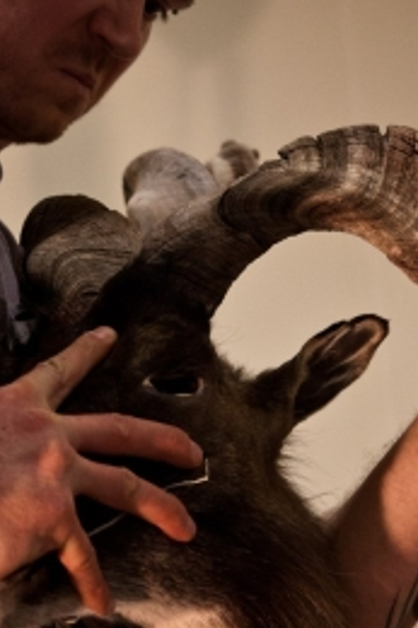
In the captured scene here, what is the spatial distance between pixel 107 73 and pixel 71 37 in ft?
0.30

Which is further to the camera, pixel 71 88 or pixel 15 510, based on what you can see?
pixel 71 88

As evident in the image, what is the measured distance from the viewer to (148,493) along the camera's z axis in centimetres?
126

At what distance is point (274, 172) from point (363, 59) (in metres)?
2.37

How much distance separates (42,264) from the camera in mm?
1687

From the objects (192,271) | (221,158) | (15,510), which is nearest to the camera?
(15,510)

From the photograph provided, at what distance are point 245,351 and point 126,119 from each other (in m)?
0.72

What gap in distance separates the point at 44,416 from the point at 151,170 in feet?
2.90

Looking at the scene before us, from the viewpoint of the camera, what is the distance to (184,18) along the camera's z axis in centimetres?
385

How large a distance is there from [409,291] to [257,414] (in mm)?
2007

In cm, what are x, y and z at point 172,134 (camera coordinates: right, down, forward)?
(-9, -45, 378)

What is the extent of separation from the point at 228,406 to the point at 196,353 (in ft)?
0.32

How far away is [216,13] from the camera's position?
3.86 metres

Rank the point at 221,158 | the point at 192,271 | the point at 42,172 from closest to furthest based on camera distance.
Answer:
the point at 192,271, the point at 221,158, the point at 42,172

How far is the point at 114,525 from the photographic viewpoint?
55.2 inches

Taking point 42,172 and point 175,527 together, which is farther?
point 42,172

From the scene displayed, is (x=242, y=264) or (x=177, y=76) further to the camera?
(x=177, y=76)

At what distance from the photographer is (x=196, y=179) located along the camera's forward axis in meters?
2.03

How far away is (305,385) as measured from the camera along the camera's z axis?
1789 millimetres

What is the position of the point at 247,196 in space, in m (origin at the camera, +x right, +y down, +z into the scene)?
(0.04, -0.12, 1.53)

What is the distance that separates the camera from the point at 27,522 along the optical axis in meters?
1.14

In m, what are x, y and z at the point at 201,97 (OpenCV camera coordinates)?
(-0.02, -0.54, 3.79)

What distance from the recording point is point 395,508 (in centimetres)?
167
